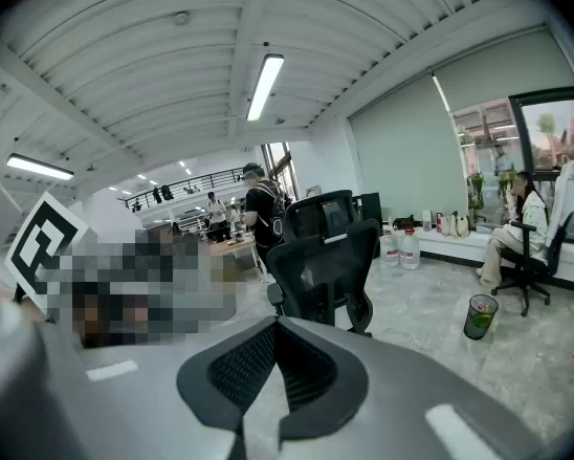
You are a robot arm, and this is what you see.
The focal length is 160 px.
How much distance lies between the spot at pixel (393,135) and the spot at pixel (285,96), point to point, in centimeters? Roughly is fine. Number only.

184

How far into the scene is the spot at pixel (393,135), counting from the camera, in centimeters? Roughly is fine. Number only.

208

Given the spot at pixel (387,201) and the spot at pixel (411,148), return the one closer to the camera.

spot at pixel (411,148)

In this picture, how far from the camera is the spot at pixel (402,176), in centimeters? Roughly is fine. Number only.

217

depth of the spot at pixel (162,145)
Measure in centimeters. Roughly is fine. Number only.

232

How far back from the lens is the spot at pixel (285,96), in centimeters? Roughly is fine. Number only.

221

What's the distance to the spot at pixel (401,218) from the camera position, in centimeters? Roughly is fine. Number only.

234

